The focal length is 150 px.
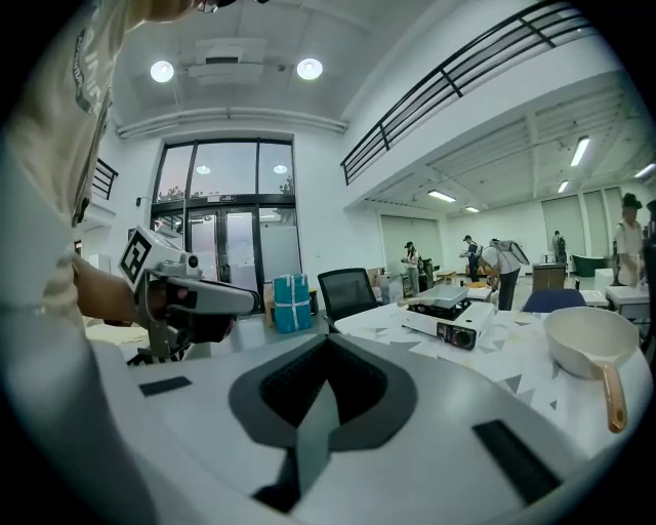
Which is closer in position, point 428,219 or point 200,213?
point 200,213

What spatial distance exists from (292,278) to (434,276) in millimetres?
4833

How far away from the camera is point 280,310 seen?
7.216 feet

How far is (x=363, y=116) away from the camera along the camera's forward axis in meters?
2.856

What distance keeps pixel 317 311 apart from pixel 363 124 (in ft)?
14.193

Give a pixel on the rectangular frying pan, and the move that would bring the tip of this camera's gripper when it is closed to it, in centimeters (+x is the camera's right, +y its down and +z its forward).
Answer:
[446, 298], offset (44.6, 9.8, 37.8)

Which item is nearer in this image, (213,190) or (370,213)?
(213,190)

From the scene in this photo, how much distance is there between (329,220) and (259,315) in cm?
268.0

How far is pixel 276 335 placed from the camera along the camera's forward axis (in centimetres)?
213.7

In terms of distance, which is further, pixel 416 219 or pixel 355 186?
pixel 416 219

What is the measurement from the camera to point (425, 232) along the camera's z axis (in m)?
4.922

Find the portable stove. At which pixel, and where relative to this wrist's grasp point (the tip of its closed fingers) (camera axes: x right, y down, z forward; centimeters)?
[456,329], offset (40.5, 16.8, 26.7)

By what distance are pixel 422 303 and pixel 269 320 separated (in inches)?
99.91

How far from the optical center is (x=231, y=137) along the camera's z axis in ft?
9.774

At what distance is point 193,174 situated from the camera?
2694mm

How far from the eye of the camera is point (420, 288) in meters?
4.126

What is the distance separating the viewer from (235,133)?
2.886 m

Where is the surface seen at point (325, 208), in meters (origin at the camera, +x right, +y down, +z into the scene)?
(-0.062, -1.190, 3.605)

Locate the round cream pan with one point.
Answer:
(579, 333)

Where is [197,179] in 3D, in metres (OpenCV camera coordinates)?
(-3.034, -1.823, 2.734)
